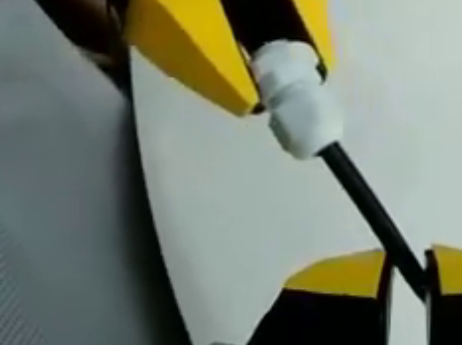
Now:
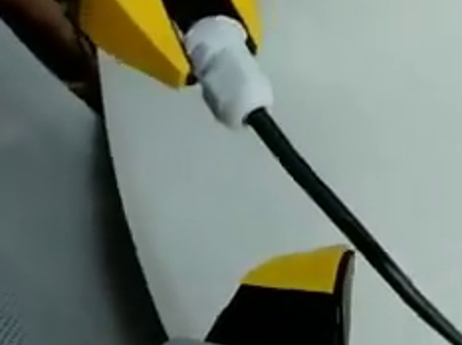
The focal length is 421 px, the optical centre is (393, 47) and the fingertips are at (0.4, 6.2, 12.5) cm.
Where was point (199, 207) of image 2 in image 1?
[230, 205]
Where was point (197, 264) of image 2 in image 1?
[224, 264]
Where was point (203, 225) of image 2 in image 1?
[233, 224]
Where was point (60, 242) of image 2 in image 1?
[81, 234]
